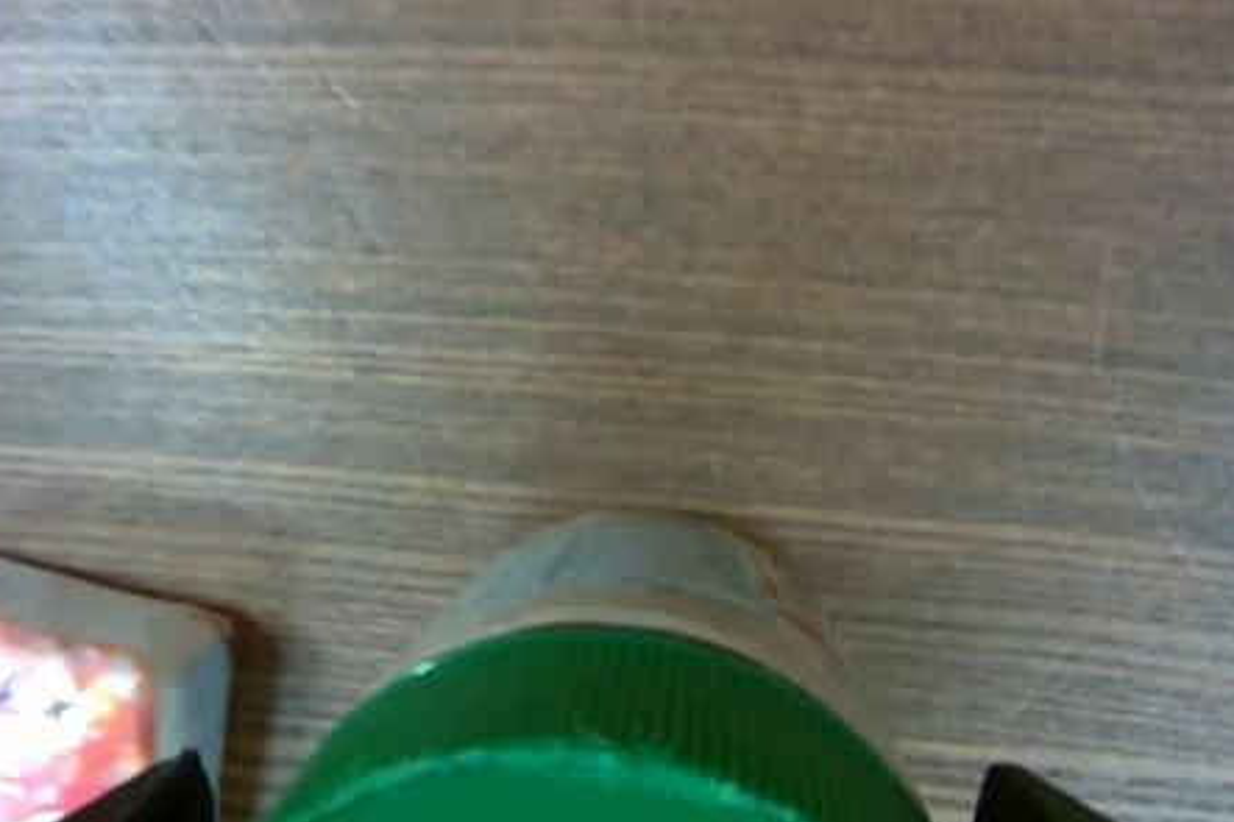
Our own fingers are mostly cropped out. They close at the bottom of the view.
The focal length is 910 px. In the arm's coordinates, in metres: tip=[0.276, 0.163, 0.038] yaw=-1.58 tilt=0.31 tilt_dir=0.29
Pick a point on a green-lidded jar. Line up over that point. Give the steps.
Green-lidded jar: at (608, 801)
Where the gripper would land: (588, 805)
Offset right in the image: about 0.005 m
Offset up in the image: about 0.017 m
Image right, in the arm's axes = (cos(yaw), sin(yaw)) = (cos(-1.58), sin(-1.58)) = (-0.009, -1.000)
Image up, in the arm's axes = (-sin(yaw), cos(yaw)) = (1.000, -0.009)
Move = offset right * image right + offset up * image up = 0.005 * (-0.009, -1.000) + 0.017 * (1.000, -0.009) = (0.017, -0.005) m
Target = tip + move = (0.276, 0.163) + (0.017, -0.005) = (0.293, 0.158) m
Length of the move = sqrt(0.017^2 + (-0.005)^2) = 0.018 m
Lined up already (within 0.02 m)? 0.018 < 0.02, so yes
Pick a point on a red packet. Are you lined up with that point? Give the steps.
Red packet: at (37, 681)
Where the gripper would land: (588, 805)
Offset right in the image: about -0.081 m
Offset up in the image: about 0.001 m
Image right, in the arm's axes = (cos(yaw), sin(yaw)) = (cos(-1.58), sin(-1.58)) = (-0.009, -1.000)
Image up, in the arm's axes = (-sin(yaw), cos(yaw)) = (1.000, -0.009)
Move = offset right * image right + offset up * image up = -0.081 * (-0.009, -1.000) + 0.001 * (1.000, -0.009) = (0.002, 0.081) m
Target = tip + move = (0.276, 0.163) + (0.002, 0.081) = (0.278, 0.244) m
Length of the move = sqrt(0.002^2 + 0.081^2) = 0.081 m
Lined up (within 0.02 m)? 0.081 >= 0.02, so no
